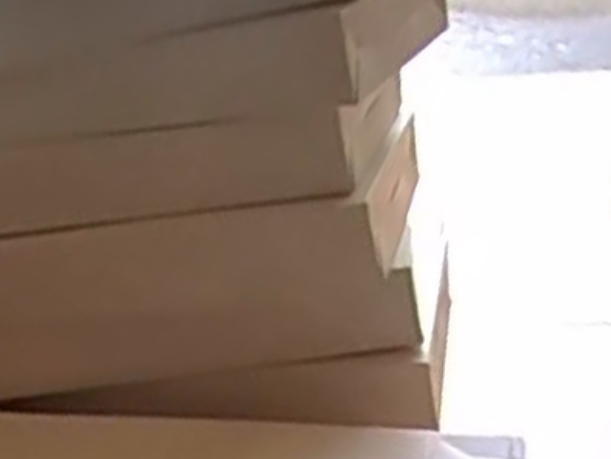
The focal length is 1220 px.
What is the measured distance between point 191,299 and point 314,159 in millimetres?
128

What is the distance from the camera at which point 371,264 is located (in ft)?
2.357

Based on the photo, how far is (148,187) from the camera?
27.80 inches

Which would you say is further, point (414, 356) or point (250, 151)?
point (414, 356)

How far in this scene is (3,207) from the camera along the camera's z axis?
0.738 meters

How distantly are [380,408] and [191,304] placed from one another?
13.3cm

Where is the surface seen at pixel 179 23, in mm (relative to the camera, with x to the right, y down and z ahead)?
(-70, -113, 670)

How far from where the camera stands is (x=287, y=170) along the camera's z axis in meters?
0.682

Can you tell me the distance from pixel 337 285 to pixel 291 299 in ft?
0.096

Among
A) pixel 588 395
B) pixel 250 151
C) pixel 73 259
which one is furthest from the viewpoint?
pixel 588 395

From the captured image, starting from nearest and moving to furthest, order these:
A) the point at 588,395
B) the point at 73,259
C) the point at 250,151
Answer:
the point at 250,151, the point at 73,259, the point at 588,395

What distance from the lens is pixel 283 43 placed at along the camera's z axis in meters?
0.637

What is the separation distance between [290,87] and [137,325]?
19.9 cm

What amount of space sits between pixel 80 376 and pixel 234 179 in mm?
186

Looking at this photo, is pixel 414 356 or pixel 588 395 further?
pixel 588 395

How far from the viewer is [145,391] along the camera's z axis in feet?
2.548

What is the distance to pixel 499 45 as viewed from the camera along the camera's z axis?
2.480m

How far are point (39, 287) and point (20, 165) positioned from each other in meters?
0.085

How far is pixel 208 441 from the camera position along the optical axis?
0.700m

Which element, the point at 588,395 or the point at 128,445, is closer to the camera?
the point at 128,445

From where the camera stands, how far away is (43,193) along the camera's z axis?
726mm

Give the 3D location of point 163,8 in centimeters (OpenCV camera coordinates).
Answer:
(-7.8, -12.2, 66.7)

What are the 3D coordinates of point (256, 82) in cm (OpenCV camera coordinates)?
(-2.6, -7.9, 65.6)
